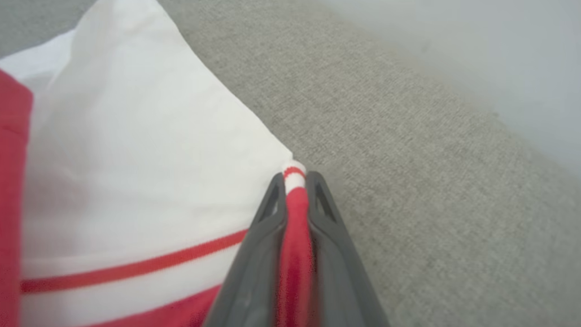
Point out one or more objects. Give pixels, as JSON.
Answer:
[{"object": "white sleeve", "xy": [132, 130]}]

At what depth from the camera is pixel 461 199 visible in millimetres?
90

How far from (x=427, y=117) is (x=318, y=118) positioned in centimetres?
4.5

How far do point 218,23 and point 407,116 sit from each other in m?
0.101

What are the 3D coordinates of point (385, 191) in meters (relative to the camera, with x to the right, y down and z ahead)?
(0.032, 0.009, 0.091)

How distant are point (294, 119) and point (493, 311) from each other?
3.57 inches

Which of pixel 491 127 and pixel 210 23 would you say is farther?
pixel 210 23

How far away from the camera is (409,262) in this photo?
0.268 ft

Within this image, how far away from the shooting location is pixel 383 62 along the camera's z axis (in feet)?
0.423

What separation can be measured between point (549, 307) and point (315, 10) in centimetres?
16.1

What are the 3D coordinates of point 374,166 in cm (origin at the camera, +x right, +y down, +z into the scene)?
(3.0, 0.1, 9.6)

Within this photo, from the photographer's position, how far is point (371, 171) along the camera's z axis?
95mm

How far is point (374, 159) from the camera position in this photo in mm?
98

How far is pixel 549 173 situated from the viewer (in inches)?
3.86

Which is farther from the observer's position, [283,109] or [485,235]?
[283,109]

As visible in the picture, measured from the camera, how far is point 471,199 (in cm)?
9.0

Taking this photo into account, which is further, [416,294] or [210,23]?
[210,23]

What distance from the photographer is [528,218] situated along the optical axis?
0.290 feet
